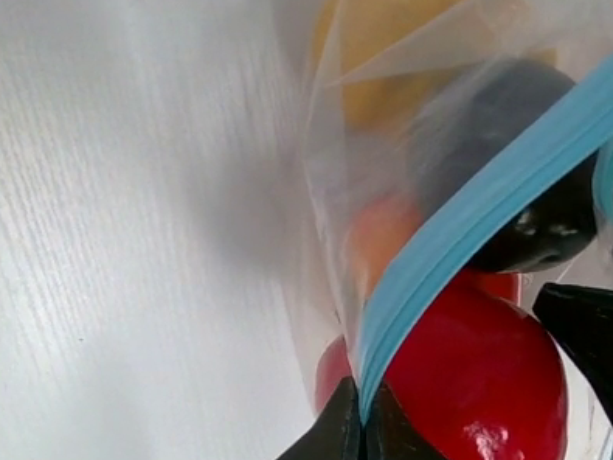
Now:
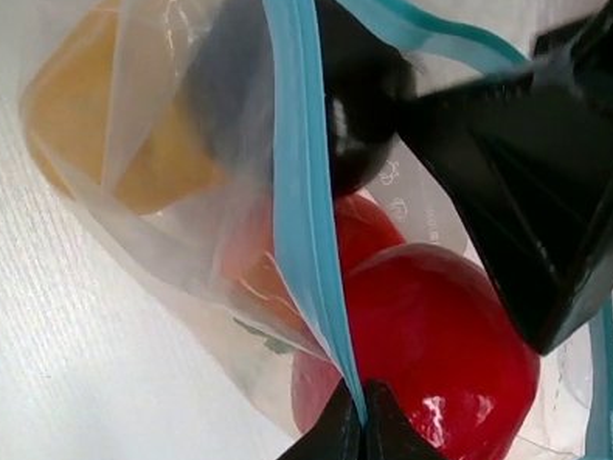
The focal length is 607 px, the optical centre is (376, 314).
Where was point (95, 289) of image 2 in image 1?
[137, 251]
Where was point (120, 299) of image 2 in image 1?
[162, 263]
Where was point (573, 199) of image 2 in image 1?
moved
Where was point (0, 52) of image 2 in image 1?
out of view
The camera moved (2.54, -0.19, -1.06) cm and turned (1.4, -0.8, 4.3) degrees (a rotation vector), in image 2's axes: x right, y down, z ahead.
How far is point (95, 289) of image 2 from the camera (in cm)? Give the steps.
In image 1: (137, 251)
Lens distortion: small
With the camera's turn undone = (137, 251) rotated by (-1.4, 0.8, -4.3) degrees = (144, 284)
Shift in x = 144 - 95 = 49 px
Pixels from centre = 144 - 376 = -232 px
Depth = (focal length * move right - pixels from centre * move ahead) / shift = (607 * 2.54 - (-232) * (-1.06)) / 49 = (1541.78 - 245.92) / 49 = 1295.86 / 49 = 26.4 cm
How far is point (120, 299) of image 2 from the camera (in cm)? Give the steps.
In image 1: (162, 263)
Lens distortion: small
With the camera's turn undone = (162, 263) rotated by (-1.4, 0.8, -4.3) degrees = (169, 294)
Shift in x = 169 - 120 = 49 px
Pixels from centre = 169 - 376 = -207 px
Depth = (focal length * move right - pixels from centre * move ahead) / shift = (607 * 2.54 - (-207) * (-1.06)) / 49 = (1541.78 - 219.42) / 49 = 1322.36 / 49 = 27.0 cm
